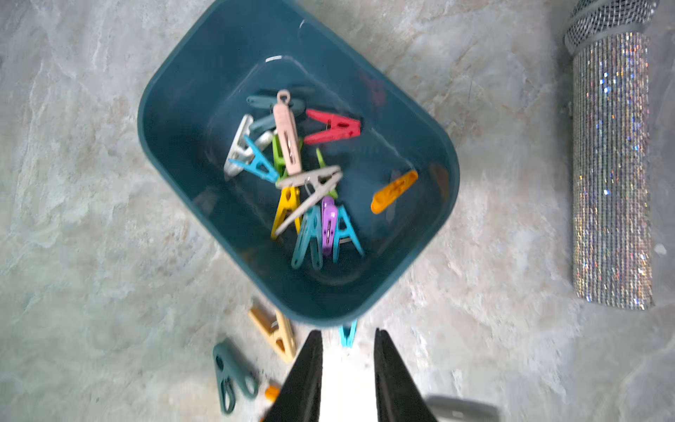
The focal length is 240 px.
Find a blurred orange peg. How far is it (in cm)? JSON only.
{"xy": [394, 192], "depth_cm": 21.1}
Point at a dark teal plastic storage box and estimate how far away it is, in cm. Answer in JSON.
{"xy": [219, 72], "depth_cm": 24.2}
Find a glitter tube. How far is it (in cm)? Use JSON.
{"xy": [610, 164], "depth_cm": 17.0}
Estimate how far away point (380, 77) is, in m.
0.165
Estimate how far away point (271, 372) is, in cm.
22.6
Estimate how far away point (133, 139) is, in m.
0.264
